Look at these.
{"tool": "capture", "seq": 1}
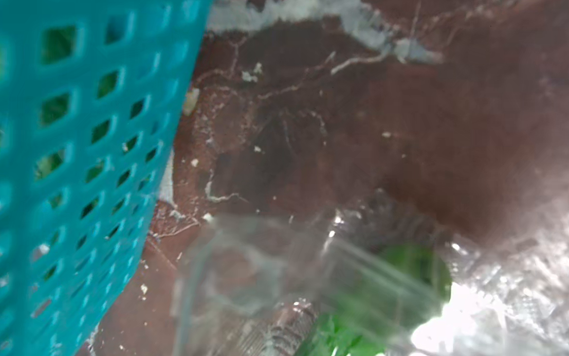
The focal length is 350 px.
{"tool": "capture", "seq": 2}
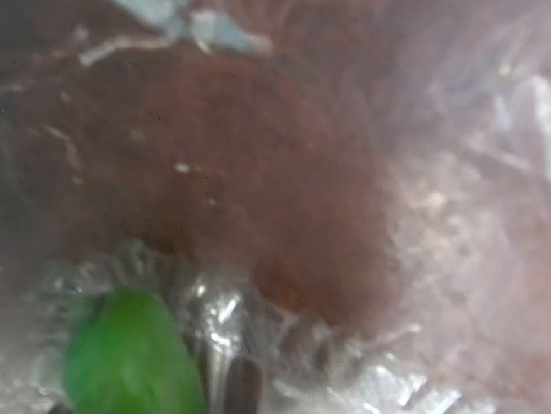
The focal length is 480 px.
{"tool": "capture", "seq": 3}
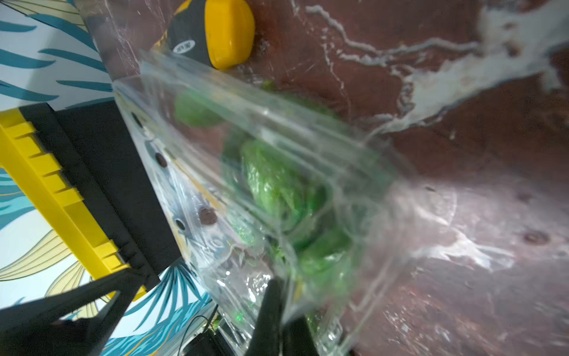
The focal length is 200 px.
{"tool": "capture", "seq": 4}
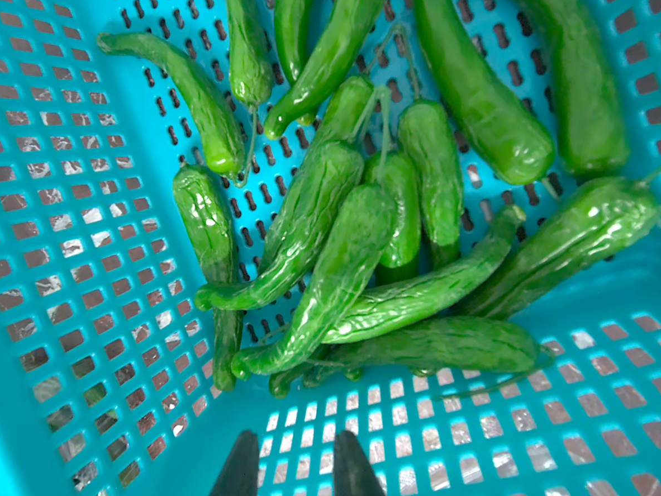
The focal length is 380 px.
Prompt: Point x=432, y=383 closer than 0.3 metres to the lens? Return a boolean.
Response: true

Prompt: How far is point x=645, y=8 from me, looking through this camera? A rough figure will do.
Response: About 0.13 metres from the camera.

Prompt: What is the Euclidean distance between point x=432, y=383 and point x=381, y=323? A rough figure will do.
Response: Approximately 0.04 metres.

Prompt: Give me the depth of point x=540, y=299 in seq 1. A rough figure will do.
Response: The camera is 0.09 metres from point x=540, y=299 in seq 1.

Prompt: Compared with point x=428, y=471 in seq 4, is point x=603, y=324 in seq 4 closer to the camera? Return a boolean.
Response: false

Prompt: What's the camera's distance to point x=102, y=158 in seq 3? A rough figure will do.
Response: Approximately 0.34 metres.

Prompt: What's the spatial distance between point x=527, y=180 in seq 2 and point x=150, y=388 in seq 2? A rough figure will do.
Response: 0.06 metres or so.

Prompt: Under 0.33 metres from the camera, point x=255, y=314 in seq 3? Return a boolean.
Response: true

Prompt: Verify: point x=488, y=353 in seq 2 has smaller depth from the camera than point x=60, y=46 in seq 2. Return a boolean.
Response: false

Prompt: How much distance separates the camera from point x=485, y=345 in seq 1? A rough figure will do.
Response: Close to 0.10 metres.

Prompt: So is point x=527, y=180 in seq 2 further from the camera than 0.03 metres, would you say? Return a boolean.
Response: true

